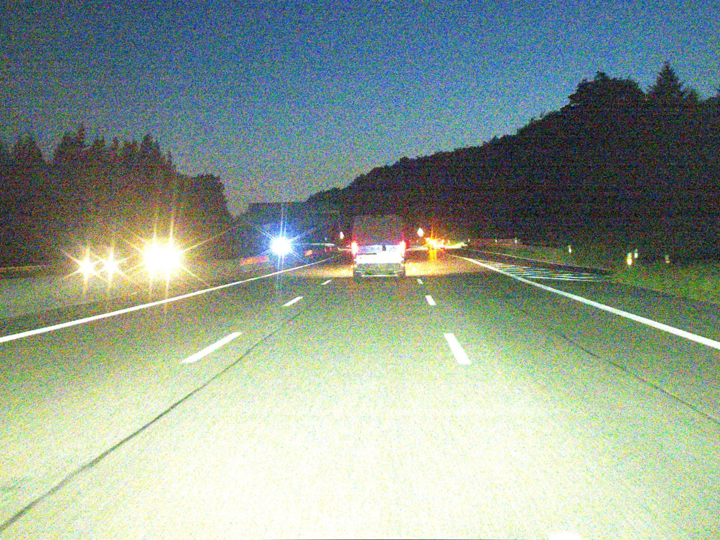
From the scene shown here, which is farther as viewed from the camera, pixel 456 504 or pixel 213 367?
pixel 213 367

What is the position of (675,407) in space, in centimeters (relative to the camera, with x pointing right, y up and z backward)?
(301, -131, -1469)

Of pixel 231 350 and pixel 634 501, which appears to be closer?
pixel 634 501

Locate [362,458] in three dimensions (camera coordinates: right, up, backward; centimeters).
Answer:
(2, -137, -1128)

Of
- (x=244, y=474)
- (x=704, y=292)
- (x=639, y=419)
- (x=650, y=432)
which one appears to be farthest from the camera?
(x=704, y=292)

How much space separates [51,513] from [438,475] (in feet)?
8.99

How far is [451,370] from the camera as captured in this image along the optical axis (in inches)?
740

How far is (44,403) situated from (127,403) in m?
0.82

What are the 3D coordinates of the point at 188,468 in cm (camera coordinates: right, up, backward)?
(-118, -137, -1071)

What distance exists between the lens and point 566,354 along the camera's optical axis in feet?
70.4

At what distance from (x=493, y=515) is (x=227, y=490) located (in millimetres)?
1798

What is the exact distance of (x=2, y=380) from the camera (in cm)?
1766

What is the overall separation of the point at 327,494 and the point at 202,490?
2.69 ft

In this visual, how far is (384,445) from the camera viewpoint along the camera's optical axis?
12.0 meters

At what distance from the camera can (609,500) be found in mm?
9477

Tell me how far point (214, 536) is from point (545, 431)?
206 inches

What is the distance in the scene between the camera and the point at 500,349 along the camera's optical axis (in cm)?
2258

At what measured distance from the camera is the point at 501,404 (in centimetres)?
1498

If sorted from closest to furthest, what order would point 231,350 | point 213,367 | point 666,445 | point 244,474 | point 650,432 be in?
1. point 244,474
2. point 666,445
3. point 650,432
4. point 213,367
5. point 231,350

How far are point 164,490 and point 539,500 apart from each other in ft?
7.69

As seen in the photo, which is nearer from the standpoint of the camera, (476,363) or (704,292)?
(476,363)

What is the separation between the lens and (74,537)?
26.7ft

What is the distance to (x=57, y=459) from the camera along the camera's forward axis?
440 inches
